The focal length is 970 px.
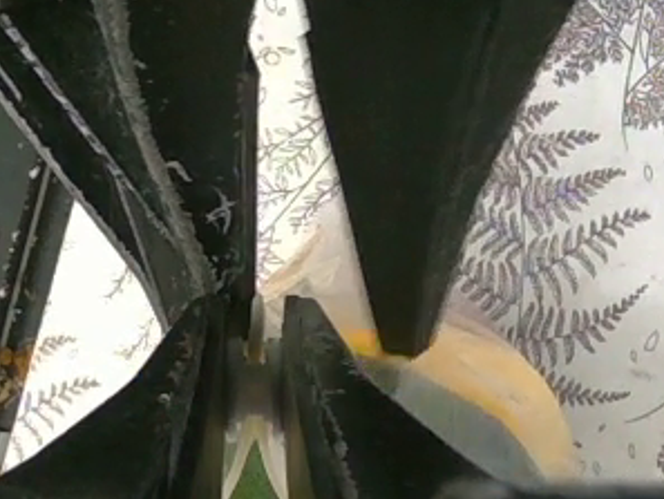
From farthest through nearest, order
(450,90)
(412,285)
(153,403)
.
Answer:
1. (412,285)
2. (450,90)
3. (153,403)

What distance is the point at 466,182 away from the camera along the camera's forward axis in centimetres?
16.1

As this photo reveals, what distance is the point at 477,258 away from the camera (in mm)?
394

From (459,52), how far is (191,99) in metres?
0.04

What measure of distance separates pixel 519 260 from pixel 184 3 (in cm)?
30.3

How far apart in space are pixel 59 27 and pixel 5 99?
0.074 feet

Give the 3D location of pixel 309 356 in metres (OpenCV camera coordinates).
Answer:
(-0.003, 0.012, 0.115)

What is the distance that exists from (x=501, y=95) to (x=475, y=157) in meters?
0.01

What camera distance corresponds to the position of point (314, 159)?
0.39 metres

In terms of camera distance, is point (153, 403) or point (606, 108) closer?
point (153, 403)

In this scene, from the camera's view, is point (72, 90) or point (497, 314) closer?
point (72, 90)

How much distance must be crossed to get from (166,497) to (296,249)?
0.32 m

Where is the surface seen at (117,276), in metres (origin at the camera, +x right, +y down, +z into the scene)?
(-0.087, 0.011, 0.385)

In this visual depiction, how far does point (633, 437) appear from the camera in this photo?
15.62 inches

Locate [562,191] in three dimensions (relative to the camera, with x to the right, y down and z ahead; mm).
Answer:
(92, -24, 397)

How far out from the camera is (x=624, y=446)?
1.301ft

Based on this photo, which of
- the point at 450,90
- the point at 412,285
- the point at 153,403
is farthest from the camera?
the point at 412,285

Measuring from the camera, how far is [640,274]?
1.307 ft

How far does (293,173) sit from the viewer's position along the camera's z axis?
0.39 m

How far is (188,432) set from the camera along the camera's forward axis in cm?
9.4

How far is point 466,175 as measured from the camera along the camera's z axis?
6.28 inches

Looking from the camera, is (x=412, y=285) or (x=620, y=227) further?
(x=620, y=227)

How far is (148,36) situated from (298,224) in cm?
28.1
